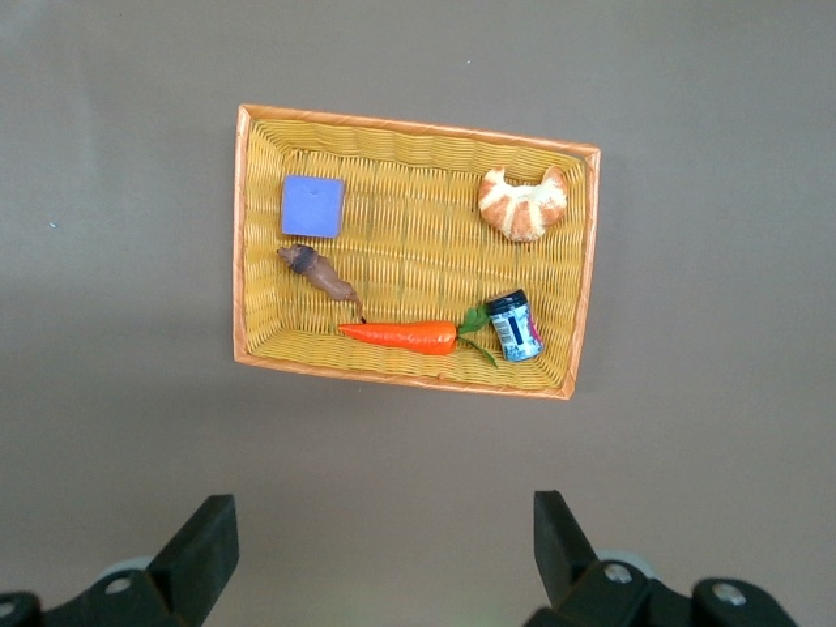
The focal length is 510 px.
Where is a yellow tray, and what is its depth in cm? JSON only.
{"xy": [244, 235], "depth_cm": 54.9}
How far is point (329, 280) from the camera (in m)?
0.571
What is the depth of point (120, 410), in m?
0.645
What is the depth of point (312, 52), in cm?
59.2
